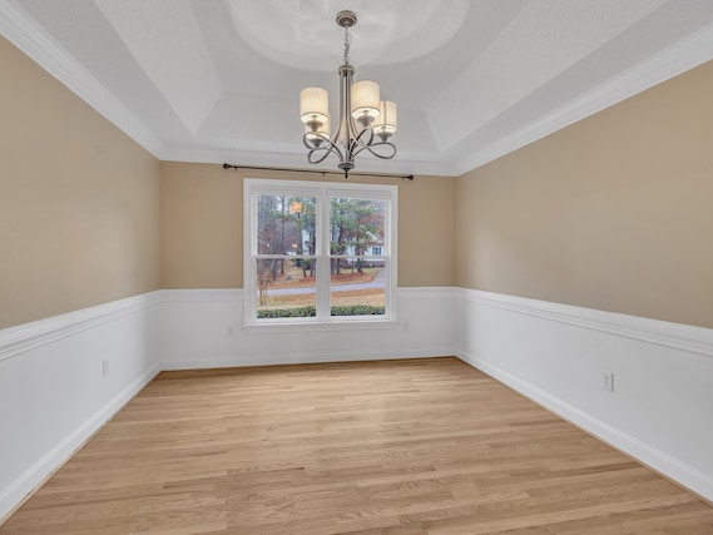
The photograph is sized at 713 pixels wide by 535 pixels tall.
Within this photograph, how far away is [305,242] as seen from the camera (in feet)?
14.0

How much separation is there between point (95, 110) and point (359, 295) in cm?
307

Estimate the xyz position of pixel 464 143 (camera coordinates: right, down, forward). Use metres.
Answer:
(1.10, -1.27, 3.63)

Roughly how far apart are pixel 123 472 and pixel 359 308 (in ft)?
9.29

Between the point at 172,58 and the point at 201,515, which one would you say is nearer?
the point at 201,515

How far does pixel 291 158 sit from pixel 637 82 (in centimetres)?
307

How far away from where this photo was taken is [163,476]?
202cm

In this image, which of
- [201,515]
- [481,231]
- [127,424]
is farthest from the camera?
[481,231]

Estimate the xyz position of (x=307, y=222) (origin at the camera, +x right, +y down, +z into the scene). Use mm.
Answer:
(-591, -543, 4247)

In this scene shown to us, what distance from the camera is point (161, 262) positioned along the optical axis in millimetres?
3815

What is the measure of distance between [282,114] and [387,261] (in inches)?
81.4

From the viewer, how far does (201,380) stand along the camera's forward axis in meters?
3.60

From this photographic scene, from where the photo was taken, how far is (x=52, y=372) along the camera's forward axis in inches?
80.5

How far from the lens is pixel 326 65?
9.14ft

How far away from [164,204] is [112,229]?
1.14 meters

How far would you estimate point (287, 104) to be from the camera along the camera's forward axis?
3.35 meters

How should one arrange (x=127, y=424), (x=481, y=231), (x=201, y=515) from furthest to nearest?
(x=481, y=231)
(x=127, y=424)
(x=201, y=515)

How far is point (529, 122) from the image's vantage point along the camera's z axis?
3.08m

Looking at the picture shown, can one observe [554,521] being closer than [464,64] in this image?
Yes

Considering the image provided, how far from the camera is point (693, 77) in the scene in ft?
6.62

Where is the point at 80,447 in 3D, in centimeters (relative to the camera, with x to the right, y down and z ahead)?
(-182, 119, 230)

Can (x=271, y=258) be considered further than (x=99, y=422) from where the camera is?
Yes

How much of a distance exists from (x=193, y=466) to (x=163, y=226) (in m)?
2.62
